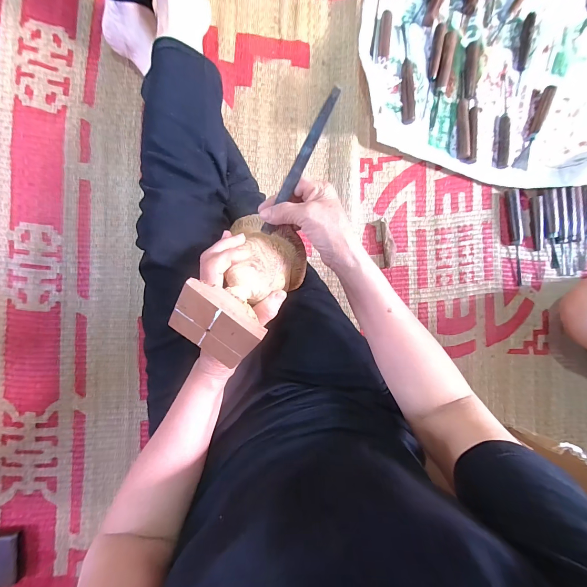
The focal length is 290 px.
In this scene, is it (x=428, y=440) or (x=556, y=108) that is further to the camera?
(x=556, y=108)

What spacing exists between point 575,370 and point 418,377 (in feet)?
1.665

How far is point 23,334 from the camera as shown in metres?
0.477

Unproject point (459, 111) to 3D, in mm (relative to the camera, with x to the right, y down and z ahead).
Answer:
(317, -345, 568)

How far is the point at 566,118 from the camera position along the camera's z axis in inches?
23.10

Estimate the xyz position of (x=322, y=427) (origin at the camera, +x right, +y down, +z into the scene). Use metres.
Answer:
(0.033, 0.152, 0.328)

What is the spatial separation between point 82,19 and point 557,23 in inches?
34.23

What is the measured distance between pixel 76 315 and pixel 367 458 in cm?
50.4

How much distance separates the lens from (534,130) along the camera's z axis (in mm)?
583

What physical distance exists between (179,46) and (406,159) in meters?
0.413

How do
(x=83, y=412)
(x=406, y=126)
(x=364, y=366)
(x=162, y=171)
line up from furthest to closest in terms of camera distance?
(x=406, y=126) > (x=83, y=412) > (x=364, y=366) > (x=162, y=171)

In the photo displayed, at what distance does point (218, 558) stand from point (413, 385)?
0.768 feet

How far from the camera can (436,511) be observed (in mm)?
189

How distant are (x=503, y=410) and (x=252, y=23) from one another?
0.852m

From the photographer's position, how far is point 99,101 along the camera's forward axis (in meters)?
0.506

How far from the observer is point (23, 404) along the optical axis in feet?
1.530

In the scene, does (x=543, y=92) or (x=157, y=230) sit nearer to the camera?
(x=157, y=230)

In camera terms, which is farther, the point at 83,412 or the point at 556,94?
the point at 556,94

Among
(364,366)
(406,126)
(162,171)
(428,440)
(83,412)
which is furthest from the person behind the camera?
(406,126)

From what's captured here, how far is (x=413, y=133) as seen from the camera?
565 millimetres

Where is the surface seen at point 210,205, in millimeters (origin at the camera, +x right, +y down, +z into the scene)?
(-101, -107, 362)

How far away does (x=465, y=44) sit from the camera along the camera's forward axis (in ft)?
1.863

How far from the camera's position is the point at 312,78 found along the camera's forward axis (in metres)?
0.555
